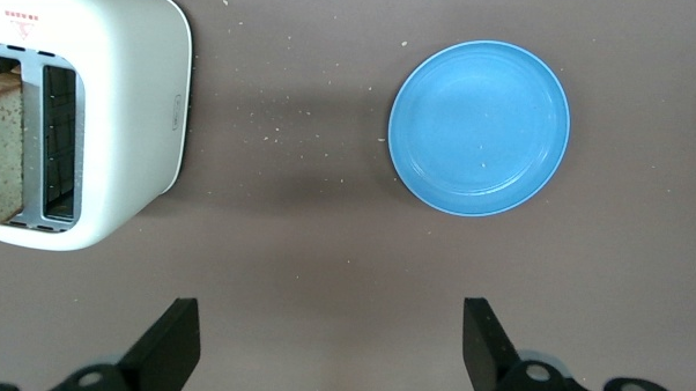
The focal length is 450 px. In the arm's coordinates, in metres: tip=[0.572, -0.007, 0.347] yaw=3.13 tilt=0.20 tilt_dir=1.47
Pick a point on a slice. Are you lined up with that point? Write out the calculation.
Slice: at (4, 87)
Spot straight below the gripper: (357, 103)
Error right in the picture ≈ -0.254 m
Error up in the picture ≈ 0.054 m
Picture right, in the arm's axes = (cos(yaw), sin(yaw)) = (cos(3.13), sin(3.13)) = (-1.000, 0.012)
Picture up, in the arm's axes = (-sin(yaw), cos(yaw)) = (-0.012, -1.000)
Move = error right * picture right + error up * picture up = -0.254 * (-1.000, 0.012) + 0.054 * (-0.012, -1.000) = (0.253, -0.057) m
Goal = tip + move = (0.572, -0.007) + (0.253, -0.057) = (0.825, -0.064) m
Distance to move = sqrt(0.253^2 + (-0.057)^2) = 0.259 m
Lined up (within 0.02 m)? 0.259 >= 0.02, so no
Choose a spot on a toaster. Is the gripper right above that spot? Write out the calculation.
Toaster: at (101, 45)
Spot straight below the gripper: (357, 103)
Error right in the picture ≈ -0.185 m
Error up in the picture ≈ 0.082 m
Picture right, in the arm's axes = (cos(yaw), sin(yaw)) = (cos(3.13), sin(3.13)) = (-1.000, 0.012)
Picture up, in the arm's axes = (-sin(yaw), cos(yaw)) = (-0.012, -1.000)
Move = error right * picture right + error up * picture up = -0.185 * (-1.000, 0.012) + 0.082 * (-0.012, -1.000) = (0.184, -0.084) m
Goal = tip + move = (0.572, -0.007) + (0.184, -0.084) = (0.756, -0.091) m
Distance to move = sqrt(0.184^2 + (-0.084)^2) = 0.202 m
Lined up (within 0.02 m)? 0.202 >= 0.02, so no
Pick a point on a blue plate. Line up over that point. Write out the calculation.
Blue plate: at (479, 126)
Spot straight below the gripper: (357, 103)
Error right in the picture ≈ 0.137 m
Error up in the picture ≈ -0.028 m
Picture right, in the arm's axes = (cos(yaw), sin(yaw)) = (cos(3.13), sin(3.13)) = (-1.000, 0.012)
Picture up, in the arm's axes = (-sin(yaw), cos(yaw)) = (-0.012, -1.000)
Move = error right * picture right + error up * picture up = 0.137 * (-1.000, 0.012) + (-0.028) * (-0.012, -1.000) = (-0.137, 0.030) m
Goal = tip + move = (0.572, -0.007) + (-0.137, 0.030) = (0.435, 0.023) m
Distance to move = sqrt((-0.137)^2 + 0.030^2) = 0.140 m
Lined up already (within 0.02 m)? 0.140 >= 0.02, so no
